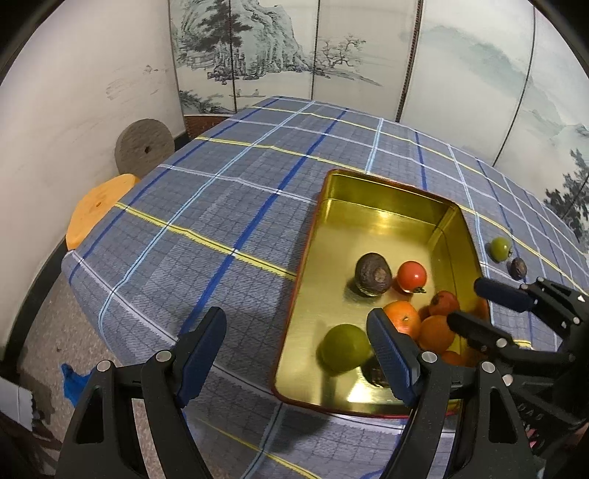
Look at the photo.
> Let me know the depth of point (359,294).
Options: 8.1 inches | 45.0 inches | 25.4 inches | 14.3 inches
8.1 inches
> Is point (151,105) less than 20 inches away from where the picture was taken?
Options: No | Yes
No
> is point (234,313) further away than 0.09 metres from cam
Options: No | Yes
Yes
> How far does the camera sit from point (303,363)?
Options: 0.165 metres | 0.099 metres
0.165 metres
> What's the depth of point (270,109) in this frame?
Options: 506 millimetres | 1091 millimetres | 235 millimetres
506 millimetres
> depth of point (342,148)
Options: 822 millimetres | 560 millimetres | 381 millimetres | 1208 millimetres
381 millimetres
